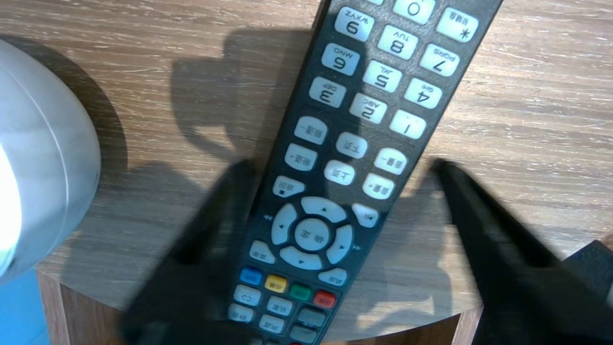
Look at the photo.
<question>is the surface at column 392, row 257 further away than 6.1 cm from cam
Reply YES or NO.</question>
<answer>YES</answer>
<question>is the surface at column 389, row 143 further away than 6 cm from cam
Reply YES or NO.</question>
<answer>YES</answer>
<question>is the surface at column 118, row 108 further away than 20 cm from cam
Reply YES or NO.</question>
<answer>NO</answer>
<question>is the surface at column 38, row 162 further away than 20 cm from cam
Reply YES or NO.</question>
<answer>NO</answer>
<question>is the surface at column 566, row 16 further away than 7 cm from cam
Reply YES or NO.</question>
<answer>YES</answer>
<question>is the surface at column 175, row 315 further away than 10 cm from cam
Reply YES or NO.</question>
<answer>NO</answer>
